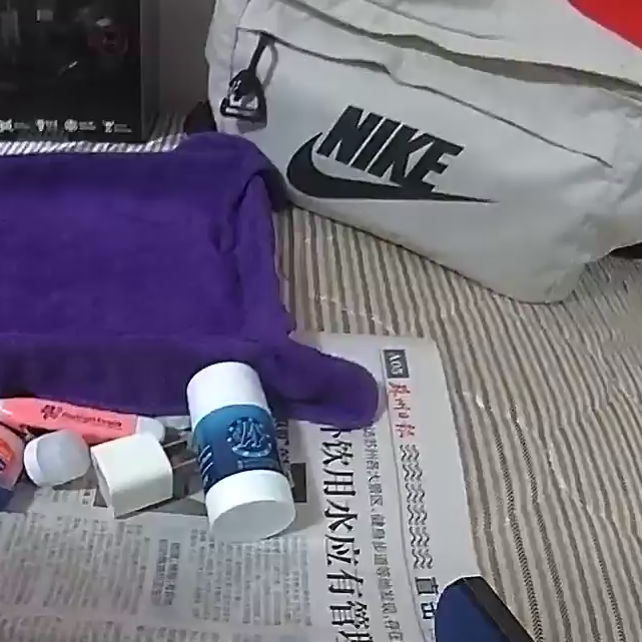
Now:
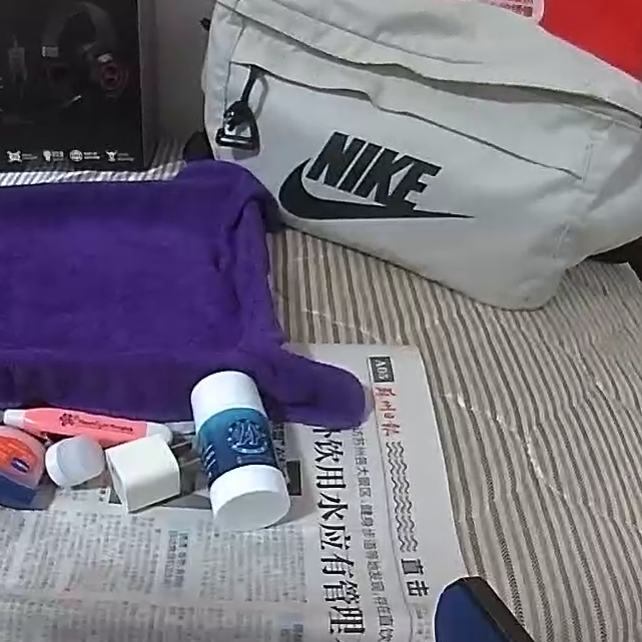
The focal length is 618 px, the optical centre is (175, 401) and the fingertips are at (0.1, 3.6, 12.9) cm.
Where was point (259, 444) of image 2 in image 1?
[262, 446]
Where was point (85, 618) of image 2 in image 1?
[64, 638]
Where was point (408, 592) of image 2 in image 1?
[421, 615]
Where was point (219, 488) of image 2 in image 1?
[217, 494]
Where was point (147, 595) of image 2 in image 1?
[134, 614]
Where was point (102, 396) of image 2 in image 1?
[91, 385]
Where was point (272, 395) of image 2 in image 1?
[277, 390]
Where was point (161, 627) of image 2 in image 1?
out of view
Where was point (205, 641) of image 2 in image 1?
out of view
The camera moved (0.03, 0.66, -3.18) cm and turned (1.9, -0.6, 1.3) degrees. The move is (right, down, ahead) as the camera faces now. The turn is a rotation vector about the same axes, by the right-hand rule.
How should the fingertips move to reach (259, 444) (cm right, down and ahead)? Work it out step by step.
Same point in image 1: (262, 446)
Lens distortion: small
Corrected for the turn = (262, 446) rotated by (-1.9, 0.6, -1.3) degrees = (270, 465)
Disparity in y = 465 − 444 = 21 px
Pixels from centre = 465 − 401 = 64 px
Depth = (focal length × move down − pixels from centre × move ahead) / disparity = (618 × 0.66 − 64 × (-3.18)) / 21 = (407.88 − (-203.52)) / 21 = 611.4 / 21 = 29.1 cm
Right of the camera = (x − centre x) × depth / focal length = (259 − 175) × 29.1 / 618 = 4.0 cm
Down from the camera = (y − centre y) × depth / focal length = (444 − 401) × 29.1 / 618 = 2.0 cm
From the fingertips = (right, down, depth) − fingertips = (4.0, 2.0, 29.1) − (0.1, 3.6, 12.9) = (3.9, -1.6, 16.2) cm
Between the fingers? no
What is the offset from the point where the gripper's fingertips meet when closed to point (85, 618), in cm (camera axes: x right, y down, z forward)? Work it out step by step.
Same point in image 1: (64, 638)
Lens distortion: too large to triangulate
Estimated depth ≈ 25.0 cm
Right of the camera ≈ -3.8 cm
Down from the camera ≈ 9.3 cm
From the fingertips = (right, down, depth) − fingertips = (-3.8, 9.3, 25.0) − (0.1, 3.6, 12.9) = (-3.9, 5.7, 12.1) cm
Between the fingers? no
